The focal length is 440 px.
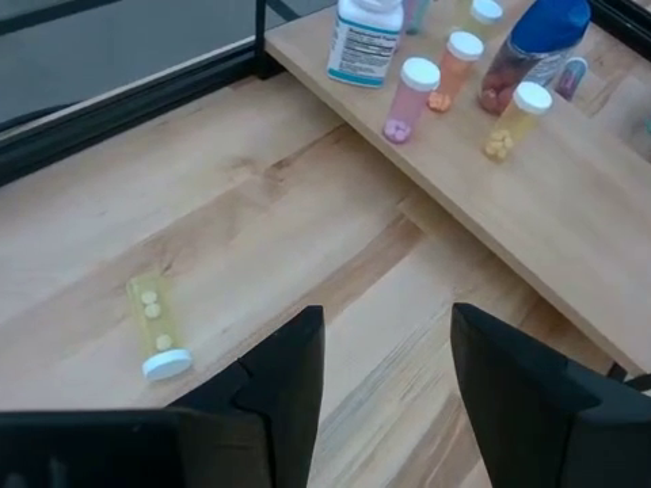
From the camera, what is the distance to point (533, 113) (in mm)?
303

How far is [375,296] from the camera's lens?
32.3 centimetres

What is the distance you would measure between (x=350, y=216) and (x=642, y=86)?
0.46 metres

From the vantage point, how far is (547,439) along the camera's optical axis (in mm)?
62

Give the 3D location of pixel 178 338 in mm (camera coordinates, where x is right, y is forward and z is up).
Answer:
(-94, 286, -61)

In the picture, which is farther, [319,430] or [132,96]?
[132,96]

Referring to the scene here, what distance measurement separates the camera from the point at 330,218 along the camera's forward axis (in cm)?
35.1

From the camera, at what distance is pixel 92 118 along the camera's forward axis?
344 millimetres

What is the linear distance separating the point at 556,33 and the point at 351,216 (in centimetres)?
20.3

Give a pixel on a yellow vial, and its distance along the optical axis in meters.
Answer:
(156, 326), 0.284 meters

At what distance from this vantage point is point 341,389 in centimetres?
28.5

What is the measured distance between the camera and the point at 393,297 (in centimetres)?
32.5

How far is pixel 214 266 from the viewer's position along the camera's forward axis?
1.031 ft

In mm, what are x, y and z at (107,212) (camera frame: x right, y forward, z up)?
(-156, 322, 23)

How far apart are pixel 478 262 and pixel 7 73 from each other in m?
1.67

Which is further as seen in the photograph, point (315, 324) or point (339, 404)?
point (339, 404)

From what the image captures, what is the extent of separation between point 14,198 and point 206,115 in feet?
0.51

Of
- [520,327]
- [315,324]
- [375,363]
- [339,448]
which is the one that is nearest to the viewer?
[315,324]
